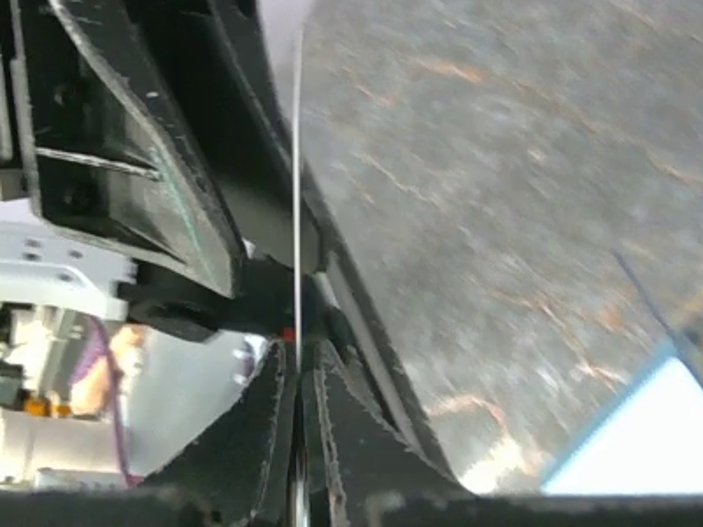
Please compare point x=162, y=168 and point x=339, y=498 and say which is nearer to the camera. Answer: It looks like point x=339, y=498 is nearer.
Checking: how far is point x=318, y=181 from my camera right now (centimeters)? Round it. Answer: I'd estimate 64 cm.
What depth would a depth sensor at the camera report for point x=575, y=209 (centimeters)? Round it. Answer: I'd say 39 cm.
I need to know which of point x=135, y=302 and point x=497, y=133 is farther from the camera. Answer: Point x=135, y=302 is farther.
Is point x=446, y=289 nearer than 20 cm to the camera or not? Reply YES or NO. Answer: NO.
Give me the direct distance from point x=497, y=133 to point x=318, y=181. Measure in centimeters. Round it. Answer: That's roughly 22 cm.
